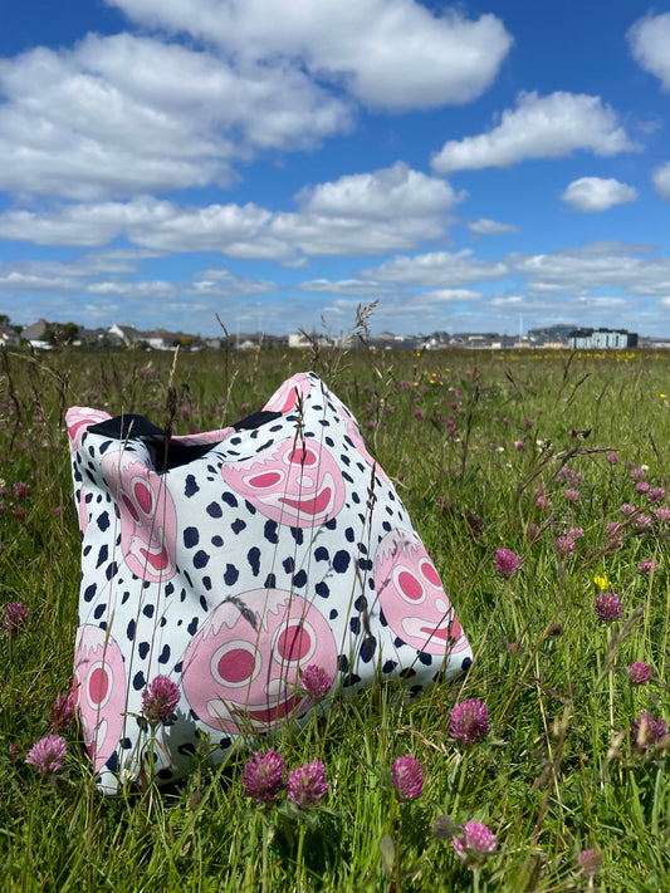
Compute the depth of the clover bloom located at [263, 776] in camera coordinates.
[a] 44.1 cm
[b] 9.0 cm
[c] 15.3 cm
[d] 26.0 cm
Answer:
[a] 44.1 cm
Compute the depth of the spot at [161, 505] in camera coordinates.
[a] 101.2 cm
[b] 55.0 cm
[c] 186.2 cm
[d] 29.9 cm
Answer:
[b] 55.0 cm
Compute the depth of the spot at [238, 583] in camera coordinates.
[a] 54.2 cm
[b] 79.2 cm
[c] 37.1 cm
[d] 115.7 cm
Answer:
[a] 54.2 cm
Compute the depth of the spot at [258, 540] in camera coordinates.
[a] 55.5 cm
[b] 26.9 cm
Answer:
[a] 55.5 cm
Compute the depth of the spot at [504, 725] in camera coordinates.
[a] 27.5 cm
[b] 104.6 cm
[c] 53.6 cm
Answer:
[c] 53.6 cm
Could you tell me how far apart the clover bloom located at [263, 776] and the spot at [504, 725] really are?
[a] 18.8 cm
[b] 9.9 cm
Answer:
[a] 18.8 cm
